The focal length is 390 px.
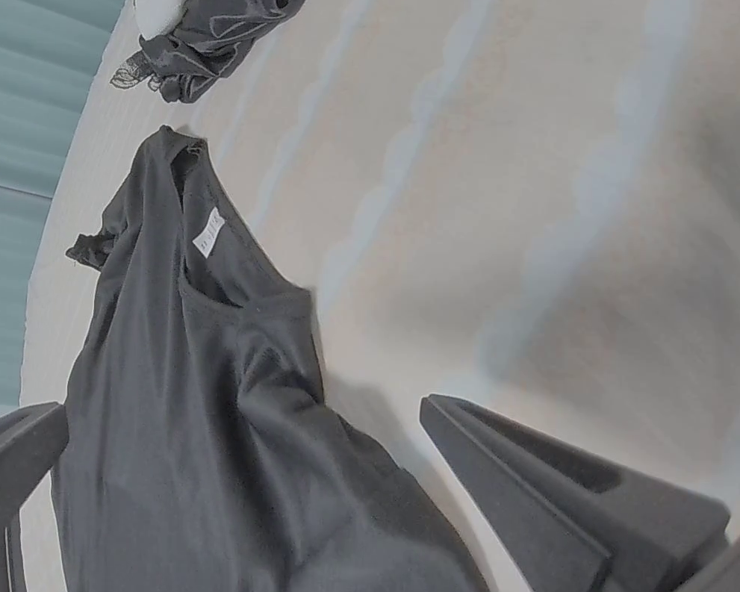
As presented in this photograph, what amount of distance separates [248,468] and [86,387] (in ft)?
1.108

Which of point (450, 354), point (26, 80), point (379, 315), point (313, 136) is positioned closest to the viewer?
point (450, 354)

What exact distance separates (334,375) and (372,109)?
12.4 centimetres

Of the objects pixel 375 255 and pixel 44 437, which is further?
pixel 375 255

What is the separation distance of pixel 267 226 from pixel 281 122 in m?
0.067

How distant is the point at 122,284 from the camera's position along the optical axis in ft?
1.143

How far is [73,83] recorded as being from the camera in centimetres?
103.8

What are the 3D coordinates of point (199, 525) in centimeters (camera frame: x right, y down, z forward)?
(-9.3, 14.7, 21.2)

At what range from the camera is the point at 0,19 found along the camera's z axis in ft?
2.290

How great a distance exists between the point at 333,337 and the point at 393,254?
0.152 ft

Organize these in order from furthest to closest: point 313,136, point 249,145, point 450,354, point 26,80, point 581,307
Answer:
1. point 26,80
2. point 249,145
3. point 313,136
4. point 450,354
5. point 581,307

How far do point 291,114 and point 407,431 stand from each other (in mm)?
179

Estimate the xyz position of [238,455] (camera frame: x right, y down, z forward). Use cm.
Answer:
(-6.4, 8.7, 19.6)

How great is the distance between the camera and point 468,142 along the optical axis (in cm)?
14.3

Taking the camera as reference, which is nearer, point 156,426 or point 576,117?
point 576,117

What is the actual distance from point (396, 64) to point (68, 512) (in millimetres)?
627

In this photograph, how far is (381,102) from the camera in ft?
0.559

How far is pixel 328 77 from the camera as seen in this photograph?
195 millimetres

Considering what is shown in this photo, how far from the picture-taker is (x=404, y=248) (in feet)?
0.520

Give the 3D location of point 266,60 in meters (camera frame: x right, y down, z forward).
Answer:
(-0.064, -0.165, 0.234)

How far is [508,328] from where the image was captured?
13.1cm

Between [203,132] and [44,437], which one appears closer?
[44,437]

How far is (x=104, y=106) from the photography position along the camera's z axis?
2.096ft
